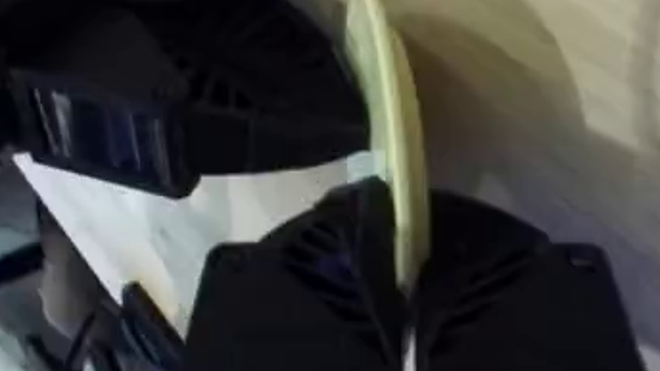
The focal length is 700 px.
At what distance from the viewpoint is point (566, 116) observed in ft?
0.615

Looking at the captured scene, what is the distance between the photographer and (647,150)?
6.79 inches

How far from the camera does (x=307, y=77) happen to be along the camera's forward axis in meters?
0.231

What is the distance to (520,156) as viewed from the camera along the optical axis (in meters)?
0.206

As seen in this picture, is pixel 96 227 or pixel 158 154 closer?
pixel 158 154

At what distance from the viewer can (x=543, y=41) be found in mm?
184

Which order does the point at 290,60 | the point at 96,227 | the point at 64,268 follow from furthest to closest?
the point at 64,268, the point at 96,227, the point at 290,60

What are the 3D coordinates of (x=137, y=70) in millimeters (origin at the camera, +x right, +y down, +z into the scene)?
(-55, -33, 207)

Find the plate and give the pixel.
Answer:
[390,139]

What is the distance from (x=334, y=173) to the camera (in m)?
0.282

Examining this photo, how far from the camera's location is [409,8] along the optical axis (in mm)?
218

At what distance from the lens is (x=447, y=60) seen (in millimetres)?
214

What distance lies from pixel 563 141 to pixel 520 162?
0.059 feet

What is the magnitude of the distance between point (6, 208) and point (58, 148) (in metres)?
2.658

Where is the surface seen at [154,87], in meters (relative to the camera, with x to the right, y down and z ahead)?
(-0.049, -0.028, 0.202)

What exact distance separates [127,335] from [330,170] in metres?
0.345

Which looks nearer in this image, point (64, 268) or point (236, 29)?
point (236, 29)

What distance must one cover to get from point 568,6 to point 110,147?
13.6 cm
